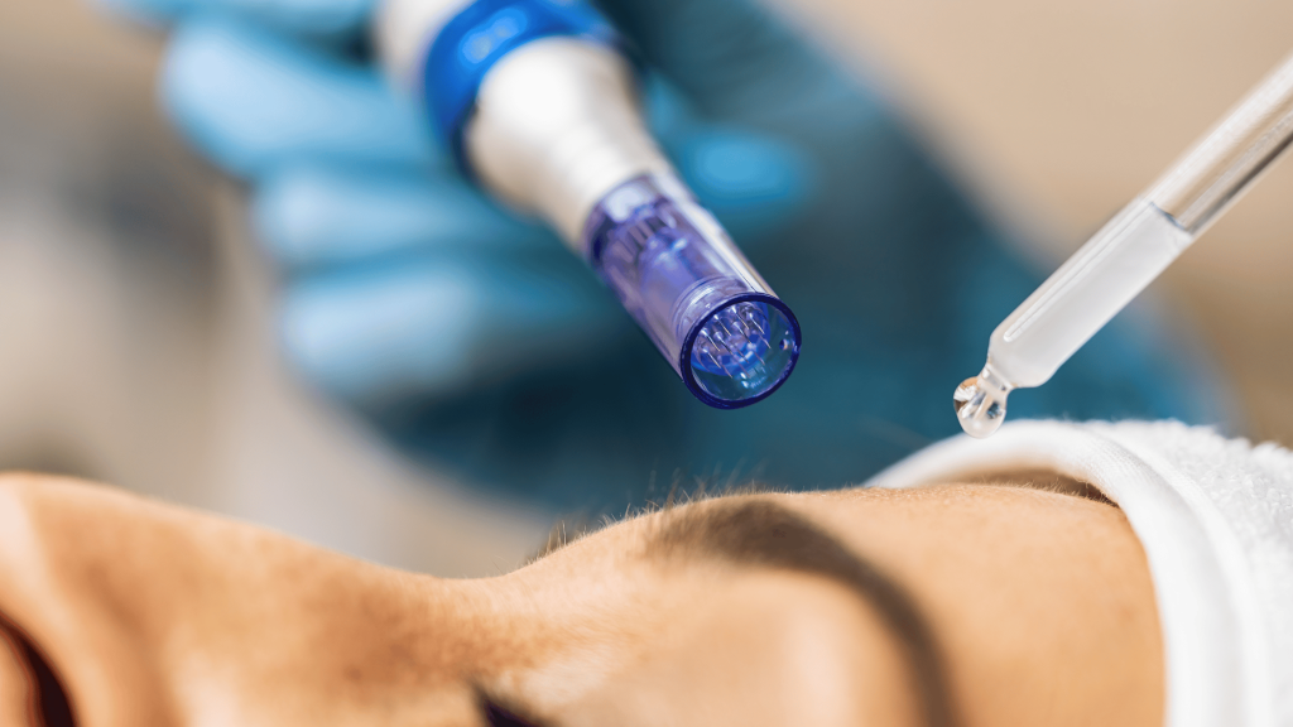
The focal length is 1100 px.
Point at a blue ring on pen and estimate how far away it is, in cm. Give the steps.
Location: (705, 319)
Endpoints: (688, 388), (793, 312)
Size in the image = sqrt((793 - 688)^2 + (388 - 312)^2) = 130 px
True size ≈ 1.5 cm
Distance = focal length * true size / size in the image = 1100 * 1.5 / 130 = 12.7 cm
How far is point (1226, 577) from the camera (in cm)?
12.1
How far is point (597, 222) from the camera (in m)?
0.155
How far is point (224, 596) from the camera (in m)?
0.125
